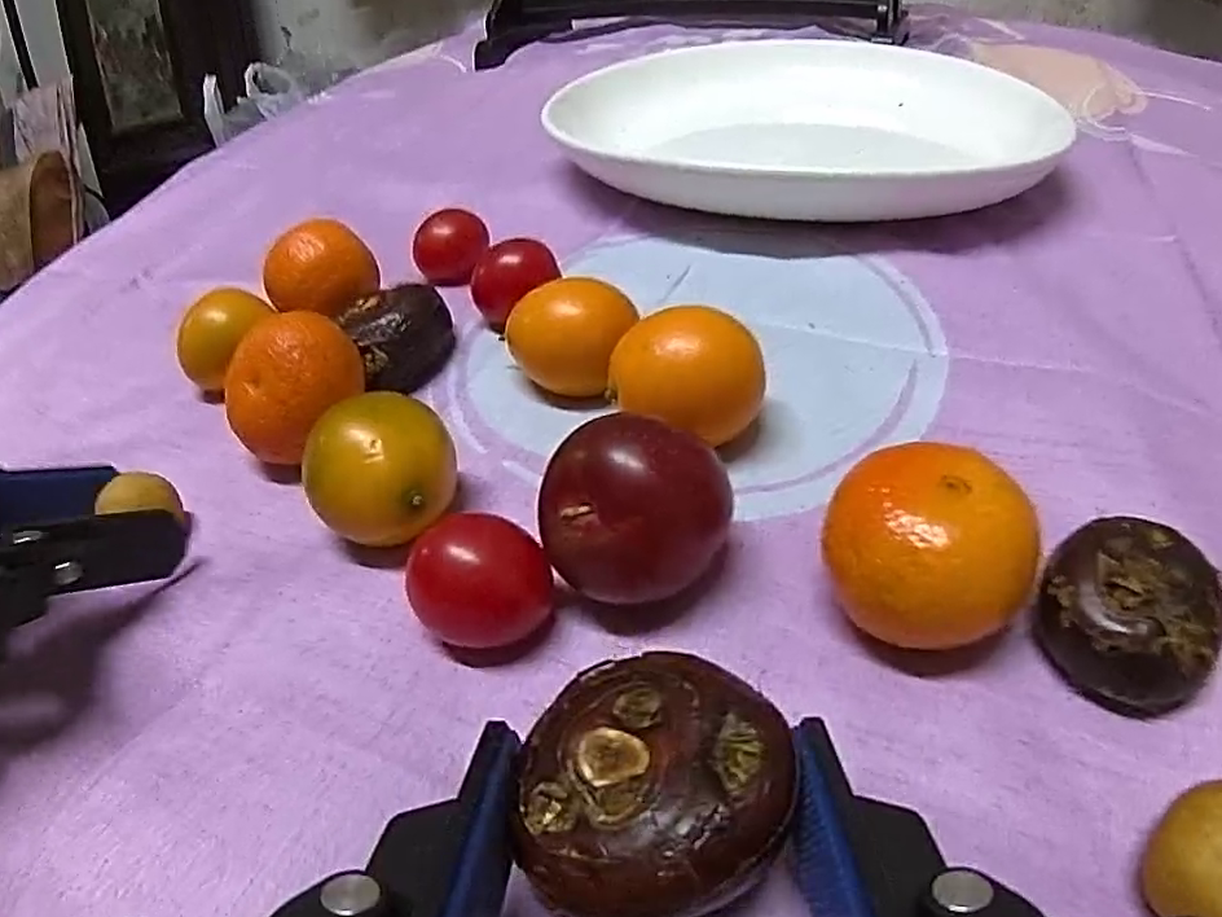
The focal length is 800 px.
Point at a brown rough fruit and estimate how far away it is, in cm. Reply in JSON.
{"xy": [653, 814], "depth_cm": 9.4}
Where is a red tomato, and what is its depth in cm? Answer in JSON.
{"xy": [479, 586], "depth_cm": 15.4}
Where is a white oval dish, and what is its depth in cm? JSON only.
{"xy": [768, 130], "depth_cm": 37.8}
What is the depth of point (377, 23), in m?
1.283
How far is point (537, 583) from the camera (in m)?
0.159
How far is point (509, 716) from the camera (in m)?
0.154
